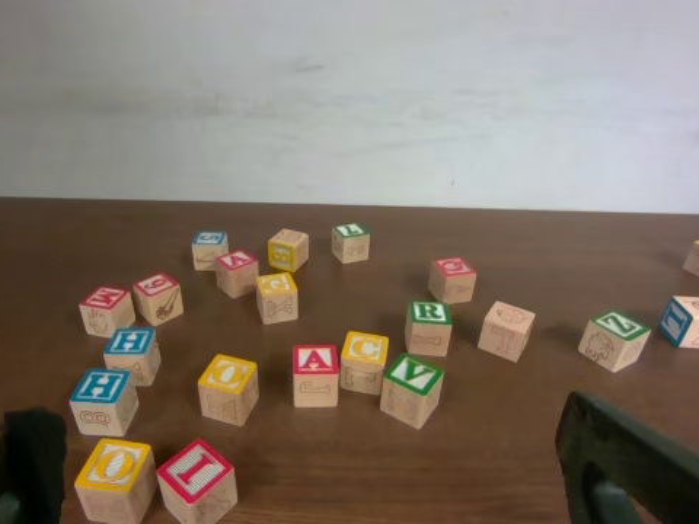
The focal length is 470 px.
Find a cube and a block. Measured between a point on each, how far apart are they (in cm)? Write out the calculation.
Cube: at (102, 401), depth ~ 28.6 cm
Block: at (698, 322), depth ~ 35.6 cm
Gap in the image plane ~ 42.5 cm
Depth gap = 35.6 - 28.6 = 7.0 cm
Distance = sqrt(gap in the image plane**2 + depth gap**2) = sqrt(42.5**2 + 7.0**2) = 43.1 cm
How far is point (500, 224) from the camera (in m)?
0.563
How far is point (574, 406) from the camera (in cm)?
8.4
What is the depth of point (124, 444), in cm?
25.9
